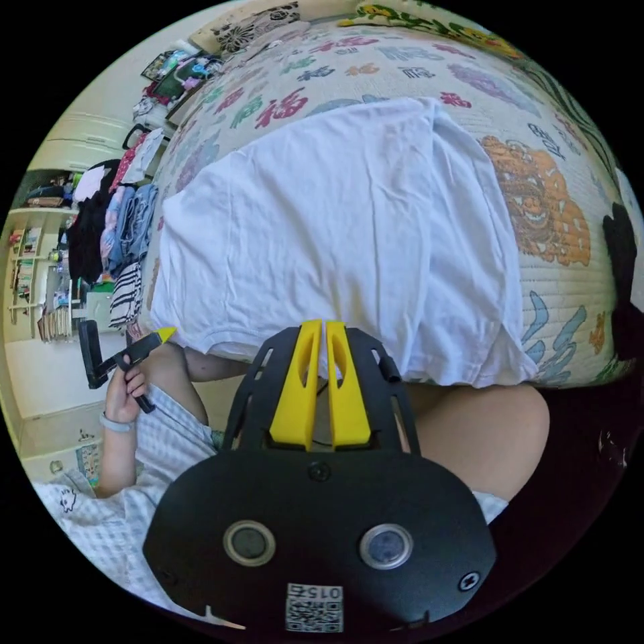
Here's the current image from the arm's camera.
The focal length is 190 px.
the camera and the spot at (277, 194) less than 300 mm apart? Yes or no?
yes
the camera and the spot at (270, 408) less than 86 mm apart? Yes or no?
yes
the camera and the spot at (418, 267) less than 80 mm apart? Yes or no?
no
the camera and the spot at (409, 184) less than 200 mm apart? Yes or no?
yes
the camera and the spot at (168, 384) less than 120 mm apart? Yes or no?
no
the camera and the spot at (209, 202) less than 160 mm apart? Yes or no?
no
